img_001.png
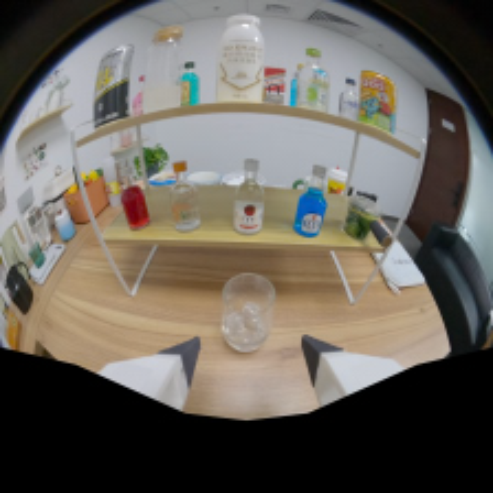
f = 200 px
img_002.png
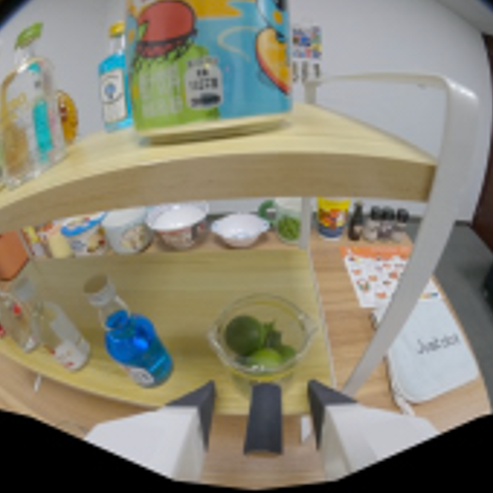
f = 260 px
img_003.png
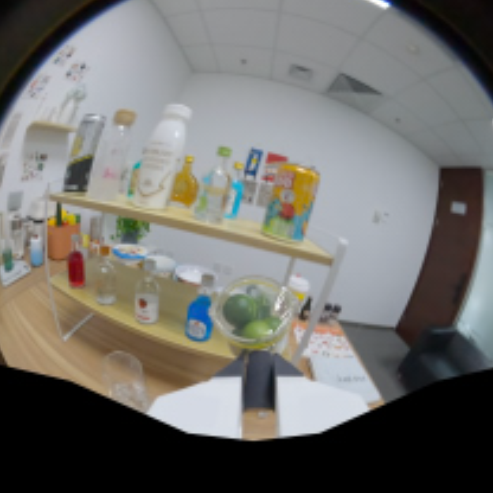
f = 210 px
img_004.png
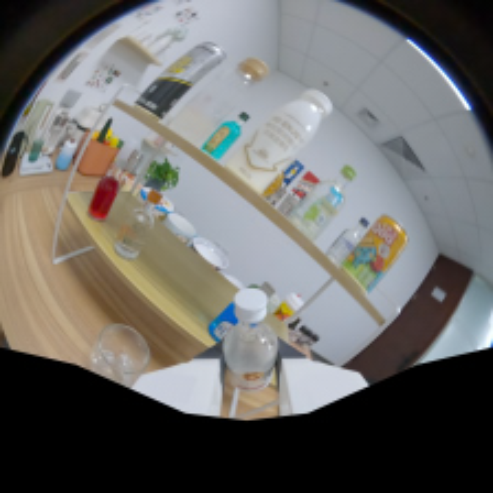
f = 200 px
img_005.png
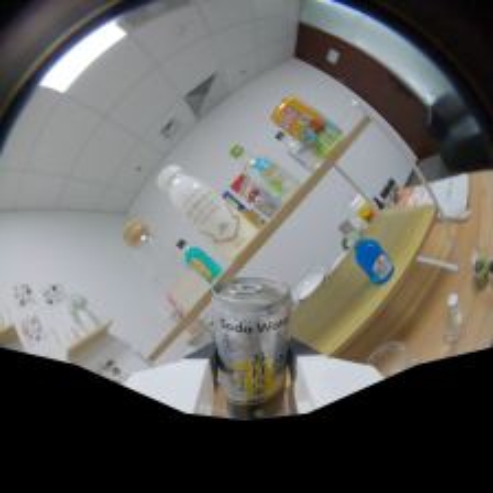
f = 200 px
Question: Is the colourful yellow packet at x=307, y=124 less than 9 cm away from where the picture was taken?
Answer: No.

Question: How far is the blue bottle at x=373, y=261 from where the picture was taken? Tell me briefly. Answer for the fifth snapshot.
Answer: It's about 20.2 cm away.

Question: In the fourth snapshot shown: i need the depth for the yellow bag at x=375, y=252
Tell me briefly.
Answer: It's 18.4 cm away.

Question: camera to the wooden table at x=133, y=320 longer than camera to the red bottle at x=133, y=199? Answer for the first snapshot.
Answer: Yes.

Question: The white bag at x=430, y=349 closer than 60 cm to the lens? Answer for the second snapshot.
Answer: Yes.

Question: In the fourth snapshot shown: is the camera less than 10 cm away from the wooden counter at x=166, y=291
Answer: No.

